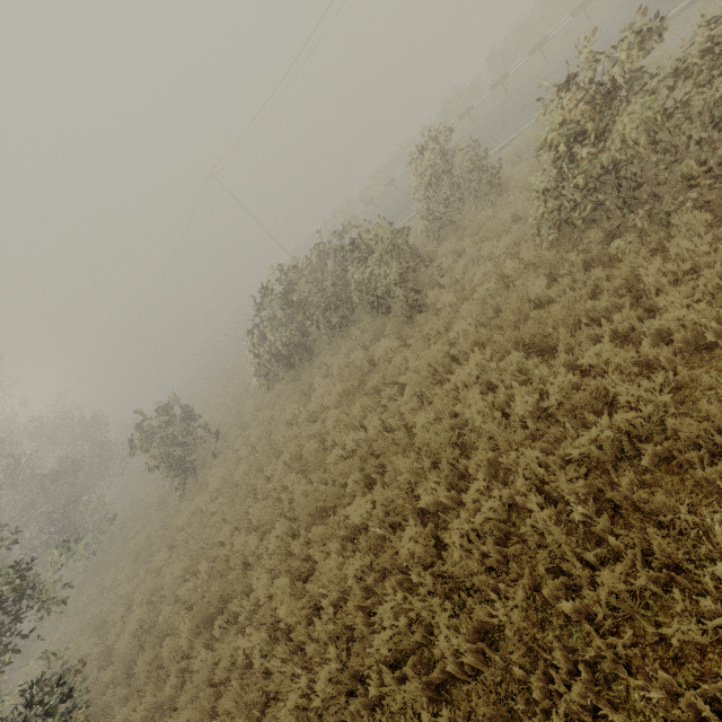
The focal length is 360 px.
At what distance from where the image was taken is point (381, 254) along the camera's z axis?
10.6 metres

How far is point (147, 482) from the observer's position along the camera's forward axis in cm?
2261

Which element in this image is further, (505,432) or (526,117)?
(526,117)

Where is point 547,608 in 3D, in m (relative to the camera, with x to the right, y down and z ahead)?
(2.05, 2.72, 3.96)

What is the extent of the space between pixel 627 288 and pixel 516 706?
229 inches

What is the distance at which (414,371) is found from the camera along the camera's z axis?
8.77 metres

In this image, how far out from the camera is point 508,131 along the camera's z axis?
1460 cm

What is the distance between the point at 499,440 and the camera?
5.27 meters

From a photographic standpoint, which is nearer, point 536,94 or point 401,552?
point 401,552

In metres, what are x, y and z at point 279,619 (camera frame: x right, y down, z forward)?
(-1.45, 4.59, 6.40)

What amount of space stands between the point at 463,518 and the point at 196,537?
10.1 m

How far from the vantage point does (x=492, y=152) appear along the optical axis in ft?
47.7

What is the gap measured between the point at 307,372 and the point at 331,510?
21.2 ft

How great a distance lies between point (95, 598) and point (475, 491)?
18783 millimetres

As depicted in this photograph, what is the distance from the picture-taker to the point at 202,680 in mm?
7062

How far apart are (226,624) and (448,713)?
5882 mm

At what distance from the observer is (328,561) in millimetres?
6266

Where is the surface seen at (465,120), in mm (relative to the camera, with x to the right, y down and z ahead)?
(6549, -15116, 22656)

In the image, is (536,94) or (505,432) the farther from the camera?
(536,94)

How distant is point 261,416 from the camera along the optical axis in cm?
1427

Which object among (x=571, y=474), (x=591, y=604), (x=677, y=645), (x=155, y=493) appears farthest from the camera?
(x=155, y=493)

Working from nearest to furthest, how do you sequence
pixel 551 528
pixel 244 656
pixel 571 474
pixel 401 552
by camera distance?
pixel 551 528, pixel 571 474, pixel 401 552, pixel 244 656
